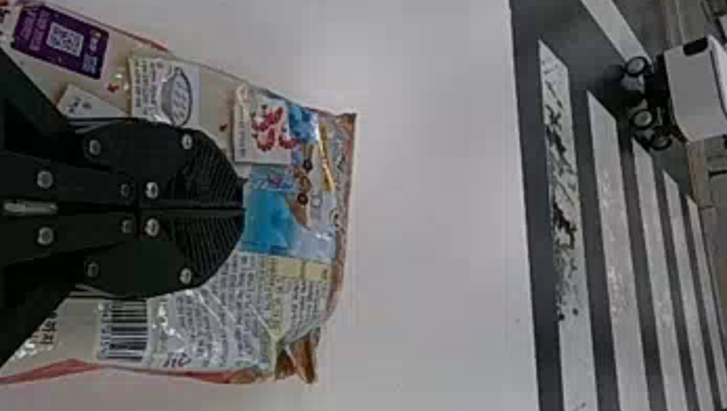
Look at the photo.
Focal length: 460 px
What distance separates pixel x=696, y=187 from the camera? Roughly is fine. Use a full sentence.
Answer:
Measured from the camera, pixel x=696, y=187 is 522 centimetres away.
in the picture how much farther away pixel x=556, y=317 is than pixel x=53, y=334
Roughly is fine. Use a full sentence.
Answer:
From the viewpoint, pixel x=556, y=317 is farther than pixel x=53, y=334 by approximately 201 centimetres.
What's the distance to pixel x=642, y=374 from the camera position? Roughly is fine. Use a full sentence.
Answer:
Pixel x=642, y=374 has a depth from the camera of 287 centimetres.
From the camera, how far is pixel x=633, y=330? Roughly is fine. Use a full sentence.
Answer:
The photo places pixel x=633, y=330 at a depth of 292 centimetres.
